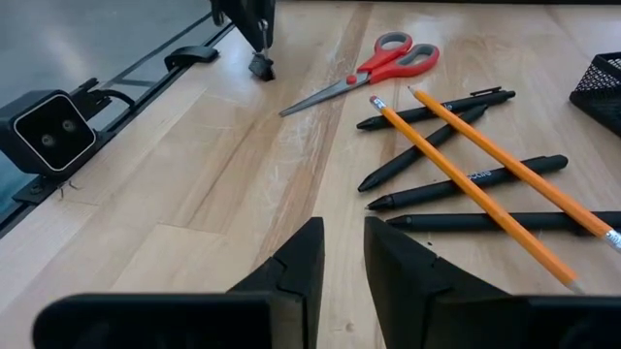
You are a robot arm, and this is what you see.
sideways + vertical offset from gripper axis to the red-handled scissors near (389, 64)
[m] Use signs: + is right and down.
[+0.066, -0.051]

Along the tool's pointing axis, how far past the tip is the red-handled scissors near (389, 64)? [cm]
23.5

